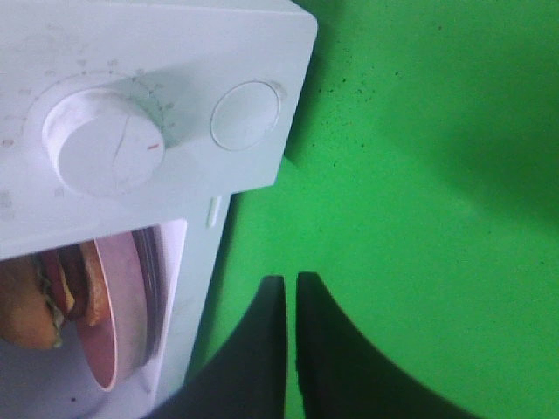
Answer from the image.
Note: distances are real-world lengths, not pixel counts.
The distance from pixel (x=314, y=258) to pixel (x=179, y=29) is 14 centimetres.
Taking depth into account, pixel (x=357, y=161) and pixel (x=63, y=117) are 12 centimetres apart.
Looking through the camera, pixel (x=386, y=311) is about 20 centimetres away.
